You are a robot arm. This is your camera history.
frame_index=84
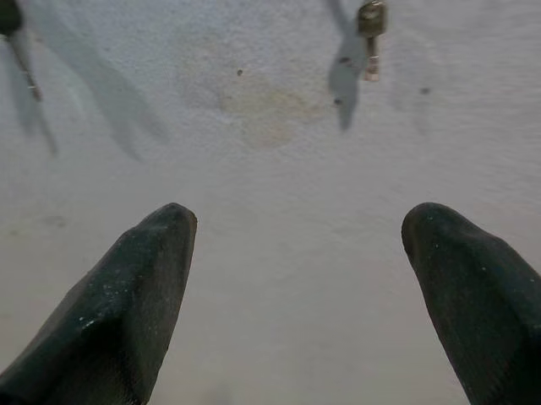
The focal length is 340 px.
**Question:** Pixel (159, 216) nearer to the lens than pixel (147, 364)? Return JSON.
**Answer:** {"estimate": false}

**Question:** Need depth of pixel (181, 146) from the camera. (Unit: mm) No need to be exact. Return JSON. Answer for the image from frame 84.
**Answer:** {"estimate_mm": 264}

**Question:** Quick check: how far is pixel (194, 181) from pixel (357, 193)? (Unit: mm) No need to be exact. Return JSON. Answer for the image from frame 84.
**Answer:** {"estimate_mm": 131}

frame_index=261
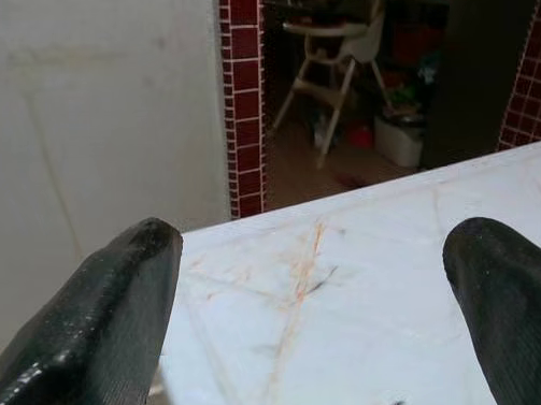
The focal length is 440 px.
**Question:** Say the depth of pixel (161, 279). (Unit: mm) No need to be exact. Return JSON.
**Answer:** {"estimate_mm": 87}

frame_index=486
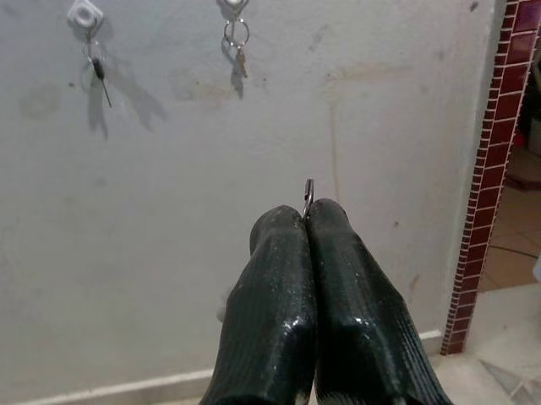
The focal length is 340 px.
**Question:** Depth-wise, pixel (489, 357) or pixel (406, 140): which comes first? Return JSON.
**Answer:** {"estimate": "pixel (406, 140)"}

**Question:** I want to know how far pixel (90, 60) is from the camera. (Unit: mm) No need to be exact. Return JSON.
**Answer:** {"estimate_mm": 578}

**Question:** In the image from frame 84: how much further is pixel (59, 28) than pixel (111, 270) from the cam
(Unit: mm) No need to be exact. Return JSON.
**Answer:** {"estimate_mm": 164}

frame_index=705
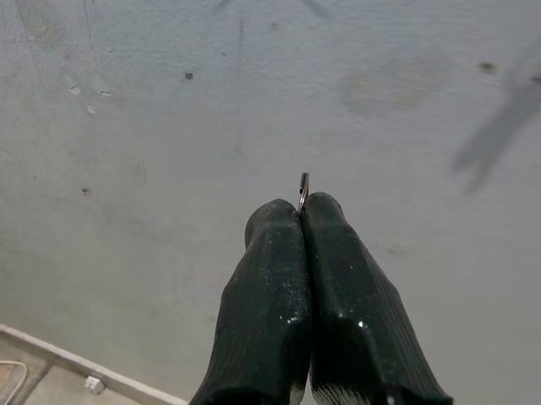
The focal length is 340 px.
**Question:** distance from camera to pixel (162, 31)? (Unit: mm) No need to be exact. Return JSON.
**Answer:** {"estimate_mm": 291}

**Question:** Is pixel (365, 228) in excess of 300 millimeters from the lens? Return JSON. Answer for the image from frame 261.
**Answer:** {"estimate": true}

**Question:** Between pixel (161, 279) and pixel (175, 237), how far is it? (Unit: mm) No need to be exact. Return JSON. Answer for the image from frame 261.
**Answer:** {"estimate_mm": 14}

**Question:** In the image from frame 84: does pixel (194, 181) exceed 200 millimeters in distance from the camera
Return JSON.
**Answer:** {"estimate": true}

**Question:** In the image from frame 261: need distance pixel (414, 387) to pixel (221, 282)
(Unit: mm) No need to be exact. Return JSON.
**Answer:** {"estimate_mm": 158}

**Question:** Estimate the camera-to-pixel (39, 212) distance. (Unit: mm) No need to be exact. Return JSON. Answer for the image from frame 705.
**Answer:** {"estimate_mm": 532}

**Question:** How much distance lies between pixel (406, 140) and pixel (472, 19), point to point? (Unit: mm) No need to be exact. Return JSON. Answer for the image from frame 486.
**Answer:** {"estimate_mm": 244}

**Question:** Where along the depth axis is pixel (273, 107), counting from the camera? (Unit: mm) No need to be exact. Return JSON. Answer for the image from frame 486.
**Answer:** {"estimate_mm": 651}

